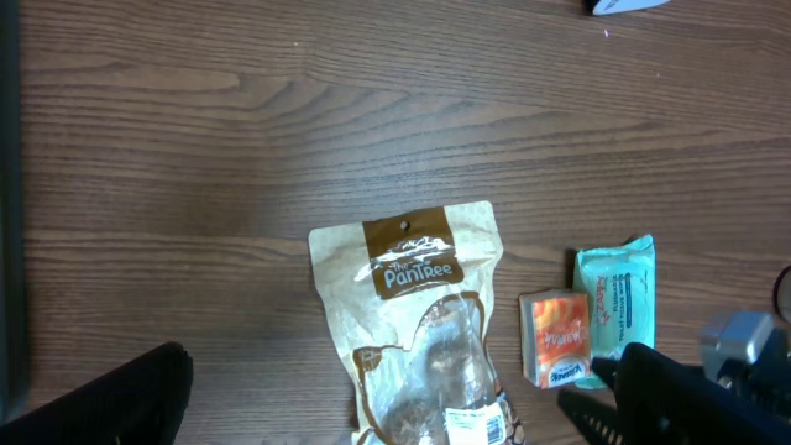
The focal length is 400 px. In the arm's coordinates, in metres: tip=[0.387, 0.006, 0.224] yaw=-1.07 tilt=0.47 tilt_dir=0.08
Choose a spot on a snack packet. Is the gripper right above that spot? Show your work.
Snack packet: pixel (402, 266)
Going straight down, the gripper lands at: (337, 257)
Offset right in the image ≈ 0.048 m
Offset up in the image ≈ -0.006 m
Image right, in the arm's axes = (cos(yaw), sin(yaw)) = (cos(-1.07), sin(-1.07)) = (0.480, -0.877)
Image up, in the arm's axes = (-sin(yaw), cos(yaw)) = (0.877, 0.480)
Move = offset right * image right + offset up * image up = 0.048 * (0.480, -0.877) + (-0.006) * (0.877, 0.480) = (0.018, -0.045) m
New position = tip + move = (0.387, 0.006) + (0.018, -0.045) = (0.405, -0.039) m
Length of the move = sqrt(0.018^2 + (-0.045)^2) = 0.048 m
Lined up (within 0.02 m)? 0.048 >= 0.02, so no
